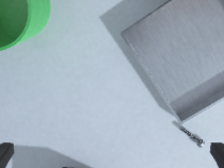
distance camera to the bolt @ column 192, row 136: 36.6 cm
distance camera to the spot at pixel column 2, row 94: 36.2 cm
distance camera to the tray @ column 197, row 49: 33.5 cm
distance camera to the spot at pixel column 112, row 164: 39.2 cm
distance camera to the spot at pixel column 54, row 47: 34.1 cm
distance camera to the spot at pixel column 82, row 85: 35.6 cm
